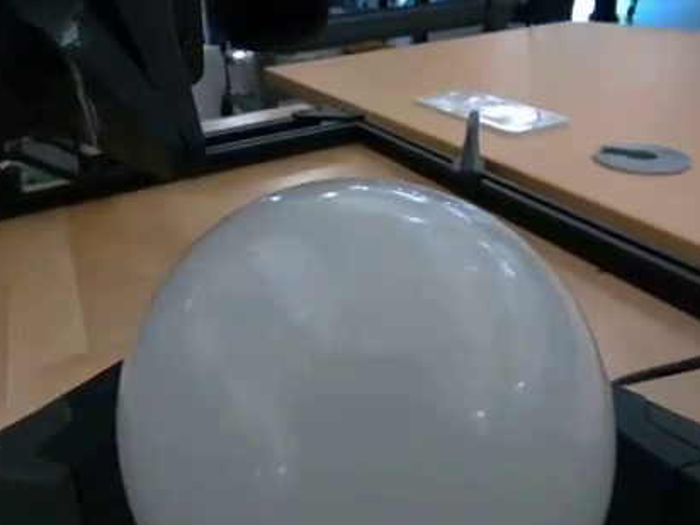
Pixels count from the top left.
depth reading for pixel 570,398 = 0.067 m
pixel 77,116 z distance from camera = 0.134 m
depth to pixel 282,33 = 0.213 m
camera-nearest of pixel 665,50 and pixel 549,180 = pixel 549,180
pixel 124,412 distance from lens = 0.069 m
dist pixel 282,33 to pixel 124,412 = 0.181 m
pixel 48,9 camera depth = 0.127 m
